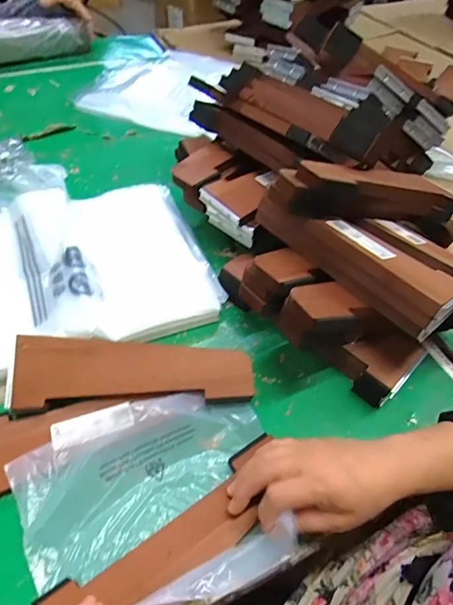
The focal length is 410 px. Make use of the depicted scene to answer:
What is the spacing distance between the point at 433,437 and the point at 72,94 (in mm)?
916

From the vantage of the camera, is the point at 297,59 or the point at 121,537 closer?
the point at 121,537

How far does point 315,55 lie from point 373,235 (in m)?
0.443

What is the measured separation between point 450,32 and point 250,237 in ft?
3.527

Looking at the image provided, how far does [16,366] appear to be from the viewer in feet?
1.415

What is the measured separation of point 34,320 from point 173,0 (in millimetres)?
1057

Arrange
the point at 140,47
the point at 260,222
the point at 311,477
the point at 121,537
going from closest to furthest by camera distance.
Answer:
the point at 311,477
the point at 121,537
the point at 260,222
the point at 140,47

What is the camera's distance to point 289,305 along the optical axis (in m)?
0.395

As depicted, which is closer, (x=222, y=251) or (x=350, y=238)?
(x=350, y=238)

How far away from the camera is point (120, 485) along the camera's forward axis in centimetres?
38.4

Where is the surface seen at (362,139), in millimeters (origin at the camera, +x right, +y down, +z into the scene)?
(157, -187, 488)

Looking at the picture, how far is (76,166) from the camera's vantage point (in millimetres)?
726

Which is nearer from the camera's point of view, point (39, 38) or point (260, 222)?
point (260, 222)

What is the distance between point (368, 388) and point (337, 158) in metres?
0.287

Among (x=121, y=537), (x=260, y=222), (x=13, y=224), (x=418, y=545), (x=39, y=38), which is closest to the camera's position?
(x=121, y=537)

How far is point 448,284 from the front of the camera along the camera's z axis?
40.8 centimetres

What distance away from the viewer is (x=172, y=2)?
115.9 centimetres

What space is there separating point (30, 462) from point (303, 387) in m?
0.295

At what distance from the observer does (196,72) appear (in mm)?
978

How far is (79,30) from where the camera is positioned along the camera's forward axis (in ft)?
3.152

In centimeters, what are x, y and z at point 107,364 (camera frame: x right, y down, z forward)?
(-12.6, 6.7, 43.4)

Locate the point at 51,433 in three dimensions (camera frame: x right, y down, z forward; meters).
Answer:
(-0.175, 0.132, 0.406)

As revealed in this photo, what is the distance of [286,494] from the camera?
32.3 centimetres
